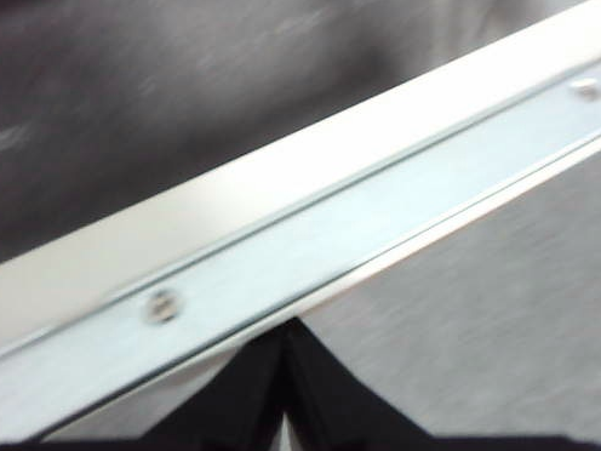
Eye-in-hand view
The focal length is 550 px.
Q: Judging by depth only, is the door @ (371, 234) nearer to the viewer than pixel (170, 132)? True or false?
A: true
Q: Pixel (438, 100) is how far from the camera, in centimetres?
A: 13.6 centimetres
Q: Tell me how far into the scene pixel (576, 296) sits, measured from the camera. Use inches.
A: 9.5 inches
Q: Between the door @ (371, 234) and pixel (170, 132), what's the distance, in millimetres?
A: 91 millimetres
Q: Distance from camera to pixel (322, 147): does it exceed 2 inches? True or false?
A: true
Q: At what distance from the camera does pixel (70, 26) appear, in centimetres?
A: 18.9 centimetres
